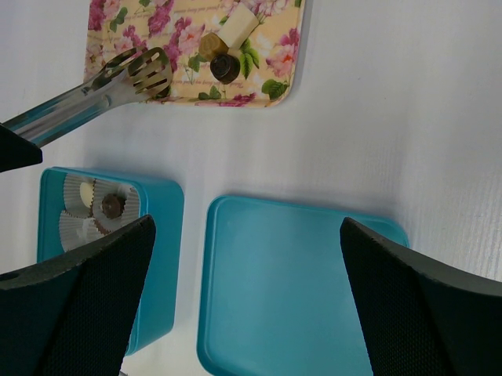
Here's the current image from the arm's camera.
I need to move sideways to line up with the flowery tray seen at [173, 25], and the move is 9cm to the left.
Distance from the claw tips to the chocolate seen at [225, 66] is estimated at 19cm.
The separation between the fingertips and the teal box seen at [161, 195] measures 19cm.
